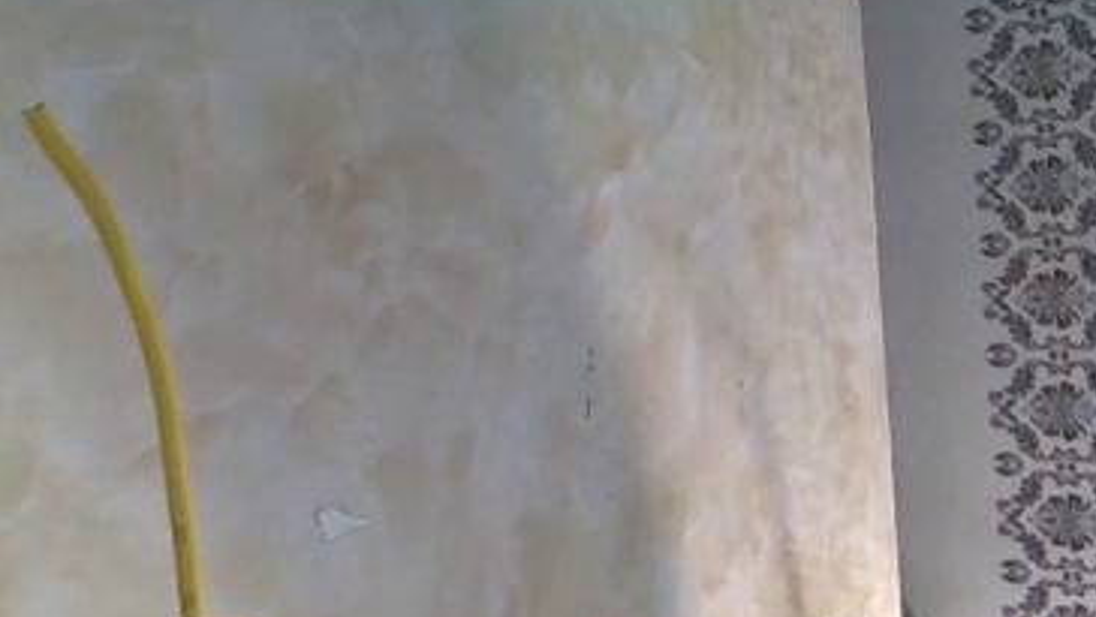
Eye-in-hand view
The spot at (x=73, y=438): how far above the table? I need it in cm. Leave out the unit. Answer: 0.0
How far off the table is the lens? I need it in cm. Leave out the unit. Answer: 15.9
